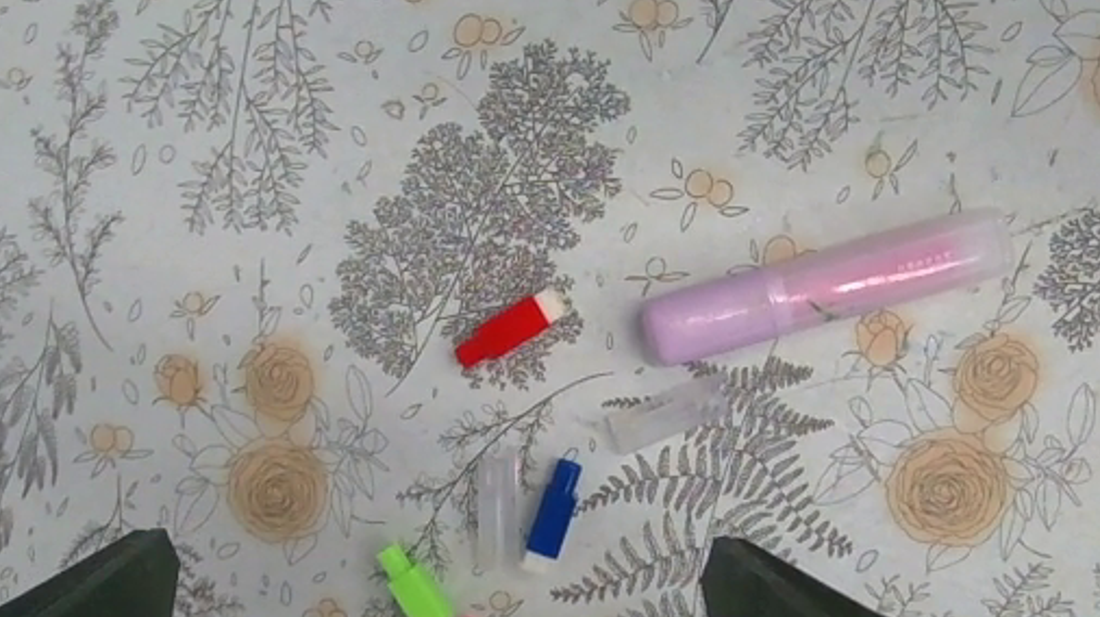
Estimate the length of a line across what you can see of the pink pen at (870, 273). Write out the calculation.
Real size ≈ 11.7 cm
Edges: (646, 335), (1007, 236)
Apparent size = √((1007 - 646)² + (335 - 236)²) = 374 px
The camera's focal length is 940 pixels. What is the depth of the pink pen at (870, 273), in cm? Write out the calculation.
Distance from the camera = focal length · real size / apparent size = 940 · 11.7 / 374 = 29.4 cm
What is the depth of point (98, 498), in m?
0.36
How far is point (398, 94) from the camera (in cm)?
33.0
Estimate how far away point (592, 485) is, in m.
0.34
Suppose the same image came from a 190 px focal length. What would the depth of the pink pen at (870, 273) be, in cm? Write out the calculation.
Distance from the camera = focal length · real size / apparent size = 190 · 11.7 / 374 = 5.9 cm
